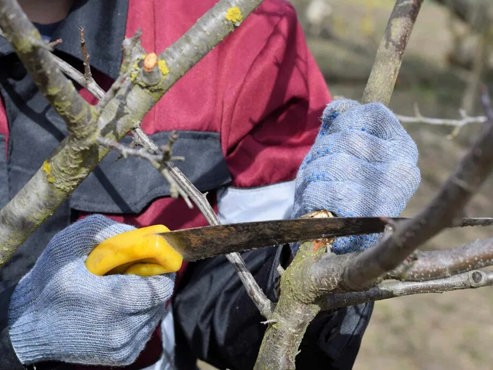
(1) Tell me how wide the yellow plastic grip is. Give it in inches. Digits only.
Solution: 1.5
(2) how long is the glove cuff seen at 25,326
Give it in inches. Digits only.
Solution: 3.1
(3) Distance of the black vest pocket seen at 146,180 from the lens? Give it in inches. Digits only.
Solution: 34.5
(4) Please tell me how long the black vest pocket seen at 146,180 is. Give it in inches. Digits only.
Solution: 6.7
(5) From where this photo was taken, how far away is the blue knitted glove seen at 84,303? Give it in inches. Digits only.
Solution: 30.4
